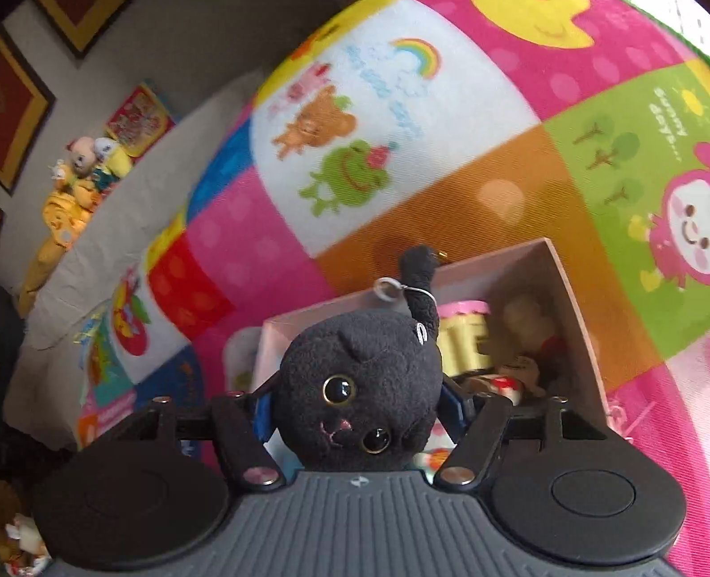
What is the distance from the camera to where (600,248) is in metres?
0.184

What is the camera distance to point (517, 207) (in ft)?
0.659

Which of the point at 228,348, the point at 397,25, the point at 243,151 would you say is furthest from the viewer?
the point at 228,348

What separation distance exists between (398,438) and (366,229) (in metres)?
0.172

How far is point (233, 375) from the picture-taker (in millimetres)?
316

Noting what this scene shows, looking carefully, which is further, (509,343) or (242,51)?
(242,51)

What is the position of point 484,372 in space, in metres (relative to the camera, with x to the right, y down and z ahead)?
(0.072, 0.046, 0.171)

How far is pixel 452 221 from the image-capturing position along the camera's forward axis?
0.219m

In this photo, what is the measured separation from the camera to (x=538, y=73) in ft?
0.559

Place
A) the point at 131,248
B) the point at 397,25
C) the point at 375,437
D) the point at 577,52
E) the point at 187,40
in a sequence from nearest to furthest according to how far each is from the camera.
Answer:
the point at 375,437, the point at 577,52, the point at 397,25, the point at 187,40, the point at 131,248

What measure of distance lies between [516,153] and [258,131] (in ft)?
0.694

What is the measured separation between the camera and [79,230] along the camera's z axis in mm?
1038

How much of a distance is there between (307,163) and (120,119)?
111.6 cm

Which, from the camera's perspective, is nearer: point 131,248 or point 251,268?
point 251,268

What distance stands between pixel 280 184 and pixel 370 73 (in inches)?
4.38

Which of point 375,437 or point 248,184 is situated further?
point 248,184

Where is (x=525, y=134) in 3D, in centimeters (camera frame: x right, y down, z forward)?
(11.2, -10.4, 18.4)

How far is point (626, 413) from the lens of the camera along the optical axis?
13.8cm

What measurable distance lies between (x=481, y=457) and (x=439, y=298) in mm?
140

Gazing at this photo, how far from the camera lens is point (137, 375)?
412 millimetres

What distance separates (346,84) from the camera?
222 millimetres

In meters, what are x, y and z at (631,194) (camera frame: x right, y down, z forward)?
(0.190, -0.067, 0.164)

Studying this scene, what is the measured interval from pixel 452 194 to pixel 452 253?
42mm
